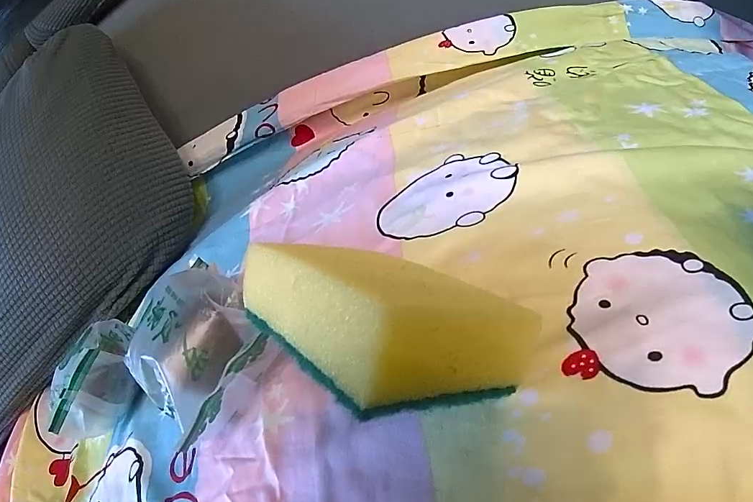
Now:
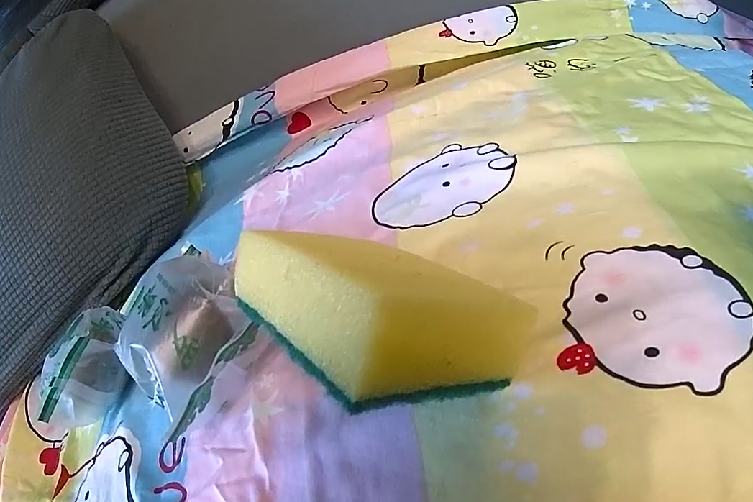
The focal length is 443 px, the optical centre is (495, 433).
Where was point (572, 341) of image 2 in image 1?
[576, 347]
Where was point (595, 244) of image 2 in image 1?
[597, 250]
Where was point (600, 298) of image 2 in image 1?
[604, 304]
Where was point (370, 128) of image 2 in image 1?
[373, 140]
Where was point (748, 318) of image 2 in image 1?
[749, 320]
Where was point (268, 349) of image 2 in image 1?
[277, 359]
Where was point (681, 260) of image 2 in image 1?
[682, 265]
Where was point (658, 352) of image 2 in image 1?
[661, 356]
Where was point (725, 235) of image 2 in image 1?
[725, 238]
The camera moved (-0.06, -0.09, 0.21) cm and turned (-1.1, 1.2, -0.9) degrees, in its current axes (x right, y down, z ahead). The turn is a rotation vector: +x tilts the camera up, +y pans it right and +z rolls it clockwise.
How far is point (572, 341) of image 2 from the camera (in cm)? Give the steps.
Same point in image 1: (576, 347)
Lens distortion: small
With the camera's turn undone = (576, 347) rotated by (1.1, -1.2, 0.9) degrees = (568, 340)
Parallax in x = 568 - 572 = -4 px, too small to triangulate
Depth by eye ≈ 14.6 cm
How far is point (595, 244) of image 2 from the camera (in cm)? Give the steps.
Same point in image 1: (597, 250)
Lens distortion: too large to triangulate
Depth by eye ≈ 16.3 cm
